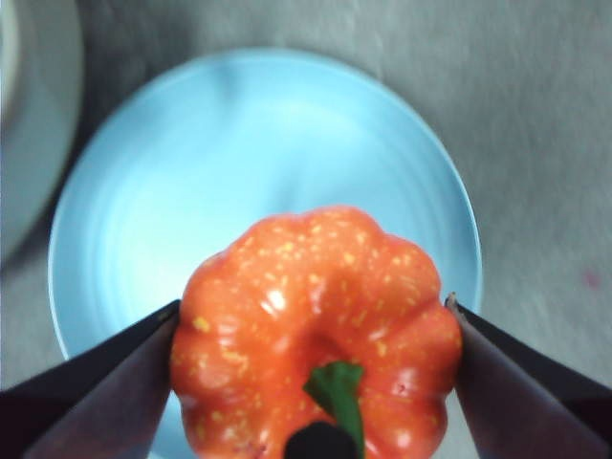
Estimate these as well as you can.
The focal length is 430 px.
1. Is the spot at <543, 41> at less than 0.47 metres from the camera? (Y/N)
Y
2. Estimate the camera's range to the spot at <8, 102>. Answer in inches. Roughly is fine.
Its depth is about 4 inches.
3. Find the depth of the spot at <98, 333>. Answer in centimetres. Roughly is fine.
It's about 21 centimetres away.
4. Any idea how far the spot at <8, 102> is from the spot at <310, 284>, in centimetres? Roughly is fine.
I'd say 9 centimetres.
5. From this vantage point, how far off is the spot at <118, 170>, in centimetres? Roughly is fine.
21 centimetres.
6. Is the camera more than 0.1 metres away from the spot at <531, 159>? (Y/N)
Y
